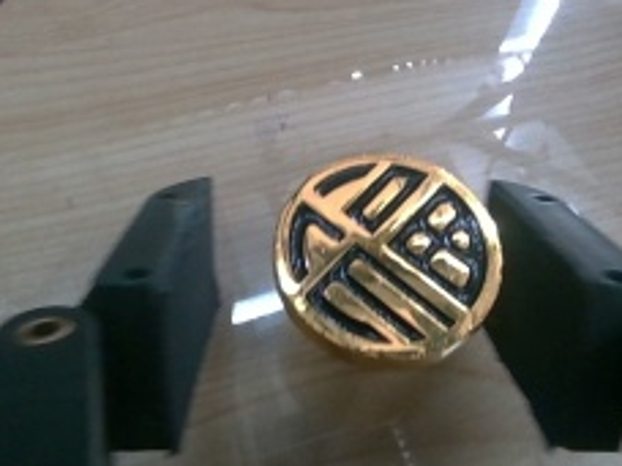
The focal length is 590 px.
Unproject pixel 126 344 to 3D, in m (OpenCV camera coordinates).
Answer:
(-0.022, 0.014, 0.072)

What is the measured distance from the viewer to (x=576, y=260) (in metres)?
0.075

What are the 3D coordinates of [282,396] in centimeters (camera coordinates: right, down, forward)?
(-0.5, 2.9, 10.8)

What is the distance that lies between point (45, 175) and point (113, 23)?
48 mm

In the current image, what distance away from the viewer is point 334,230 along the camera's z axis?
0.075 metres

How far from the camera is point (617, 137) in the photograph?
0.452 ft

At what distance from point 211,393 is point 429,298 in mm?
51

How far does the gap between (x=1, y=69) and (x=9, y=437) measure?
0.380 ft

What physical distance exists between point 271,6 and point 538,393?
0.117 m

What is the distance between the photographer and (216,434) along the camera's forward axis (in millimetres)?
104

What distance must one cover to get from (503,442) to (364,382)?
0.026 m

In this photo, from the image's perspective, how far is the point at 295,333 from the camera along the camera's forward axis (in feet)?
0.371

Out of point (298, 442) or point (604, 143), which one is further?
point (604, 143)

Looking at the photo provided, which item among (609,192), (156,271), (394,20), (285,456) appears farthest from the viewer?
(394,20)

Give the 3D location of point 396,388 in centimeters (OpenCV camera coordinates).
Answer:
(1.5, 2.8, 10.9)

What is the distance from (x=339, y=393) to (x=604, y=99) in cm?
9.7

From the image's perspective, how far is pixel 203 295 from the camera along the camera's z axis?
0.294 feet

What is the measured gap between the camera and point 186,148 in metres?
0.132

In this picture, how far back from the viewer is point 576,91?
14.4 centimetres

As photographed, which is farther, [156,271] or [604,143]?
[604,143]

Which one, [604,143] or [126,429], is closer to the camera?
[126,429]

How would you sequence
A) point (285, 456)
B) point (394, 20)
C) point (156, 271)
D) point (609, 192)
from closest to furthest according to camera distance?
point (156, 271)
point (285, 456)
point (609, 192)
point (394, 20)

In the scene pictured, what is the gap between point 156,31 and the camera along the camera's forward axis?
149 millimetres
